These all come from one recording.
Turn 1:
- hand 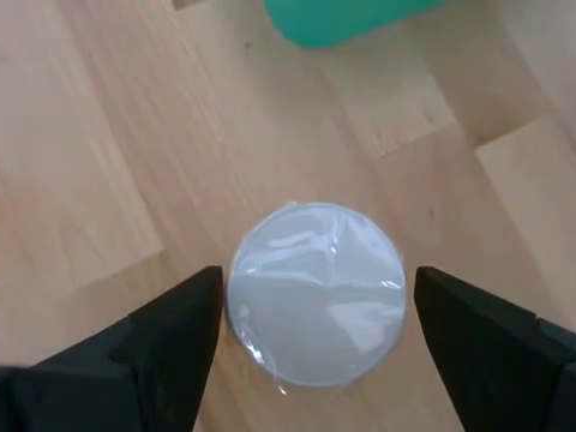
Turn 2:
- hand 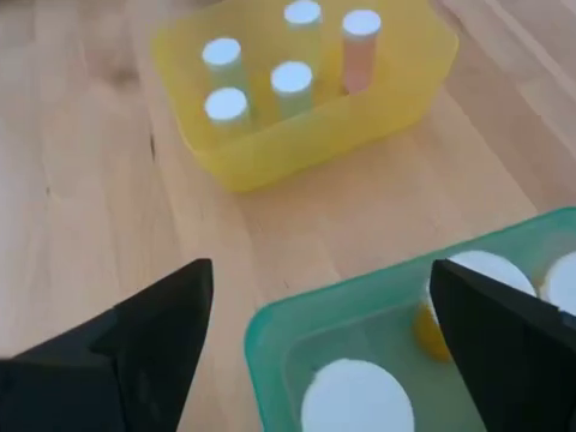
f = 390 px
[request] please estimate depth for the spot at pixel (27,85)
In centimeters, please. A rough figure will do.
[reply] 37 centimetres.
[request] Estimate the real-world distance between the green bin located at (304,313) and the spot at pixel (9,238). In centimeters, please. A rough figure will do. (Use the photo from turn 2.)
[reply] 23 centimetres.
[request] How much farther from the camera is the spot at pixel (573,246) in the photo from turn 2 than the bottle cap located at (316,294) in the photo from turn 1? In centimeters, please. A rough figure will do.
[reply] 15 centimetres.
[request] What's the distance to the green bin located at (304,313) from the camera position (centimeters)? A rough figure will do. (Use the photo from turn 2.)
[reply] 24 centimetres.
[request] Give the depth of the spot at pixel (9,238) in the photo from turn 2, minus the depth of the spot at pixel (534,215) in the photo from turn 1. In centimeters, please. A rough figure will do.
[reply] 12 centimetres.
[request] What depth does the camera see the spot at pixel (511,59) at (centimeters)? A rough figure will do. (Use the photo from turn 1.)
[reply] 18 centimetres.
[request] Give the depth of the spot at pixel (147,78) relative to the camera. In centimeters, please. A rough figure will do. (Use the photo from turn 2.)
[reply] 36 centimetres.
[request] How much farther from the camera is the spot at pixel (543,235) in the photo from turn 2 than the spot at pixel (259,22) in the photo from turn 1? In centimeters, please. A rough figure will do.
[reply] 8 centimetres.
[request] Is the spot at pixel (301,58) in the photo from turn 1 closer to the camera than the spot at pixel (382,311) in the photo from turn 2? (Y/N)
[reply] Y.
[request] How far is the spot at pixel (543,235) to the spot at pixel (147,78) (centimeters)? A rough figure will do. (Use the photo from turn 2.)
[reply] 35 centimetres.
